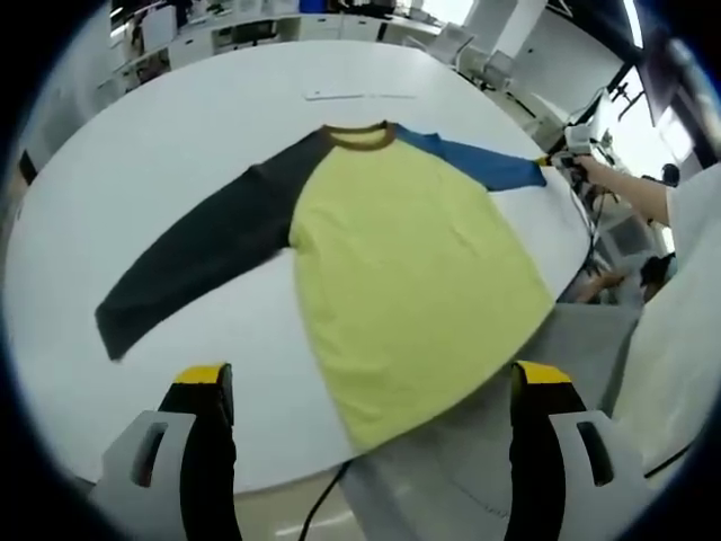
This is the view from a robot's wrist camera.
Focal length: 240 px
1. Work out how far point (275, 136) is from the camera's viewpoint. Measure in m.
It's roughly 0.334 m from the lens.
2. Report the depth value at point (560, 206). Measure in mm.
About 473 mm from the camera.
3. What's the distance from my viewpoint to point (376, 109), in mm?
About 430 mm.
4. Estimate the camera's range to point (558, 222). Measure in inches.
It's about 17.1 in away.
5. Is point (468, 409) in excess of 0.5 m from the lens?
no
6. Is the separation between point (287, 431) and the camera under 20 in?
yes
